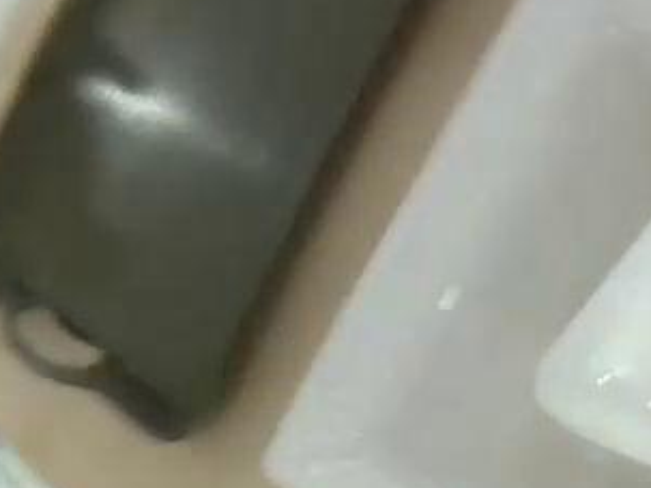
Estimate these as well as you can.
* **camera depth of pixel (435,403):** 392 millimetres.
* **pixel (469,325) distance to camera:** 391 millimetres.
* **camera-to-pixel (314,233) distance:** 445 millimetres.
